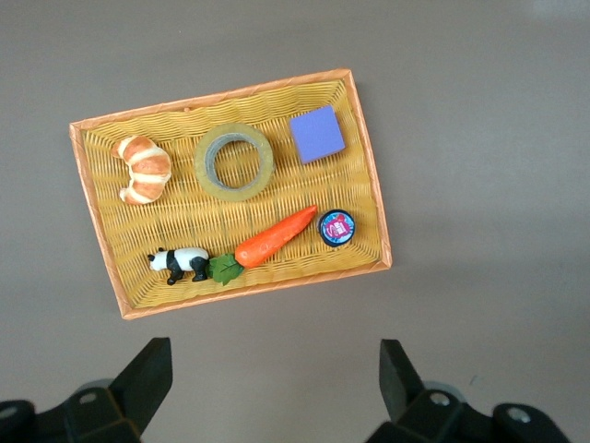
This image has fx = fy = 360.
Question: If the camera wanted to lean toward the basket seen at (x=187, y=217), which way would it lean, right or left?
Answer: left

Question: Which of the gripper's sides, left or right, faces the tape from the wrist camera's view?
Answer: left

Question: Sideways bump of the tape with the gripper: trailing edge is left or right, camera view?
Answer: right

